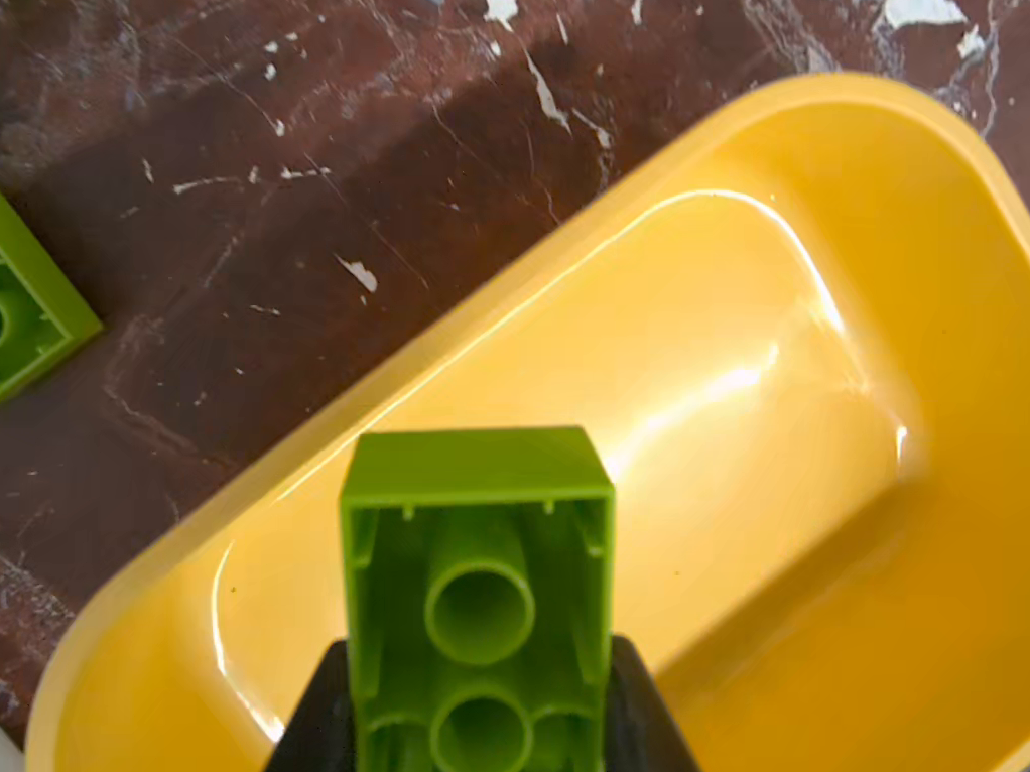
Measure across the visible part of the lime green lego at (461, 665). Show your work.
Actual size ≈ 2.9 cm
Endpoints: (349, 665), (609, 665)
Size in the image = 609 - 349 = 260 px
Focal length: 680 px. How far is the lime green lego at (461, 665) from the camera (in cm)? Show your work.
Distance from the camera = focal length × actual size / size in the image = 680 × 2.9 / 260 = 7.6 cm
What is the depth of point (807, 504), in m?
0.21
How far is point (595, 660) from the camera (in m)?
0.08
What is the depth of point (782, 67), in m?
0.21
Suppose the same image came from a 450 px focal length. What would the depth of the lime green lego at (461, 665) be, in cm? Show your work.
Distance from the camera = focal length × actual size / size in the image = 450 × 2.9 / 260 = 5.0 cm
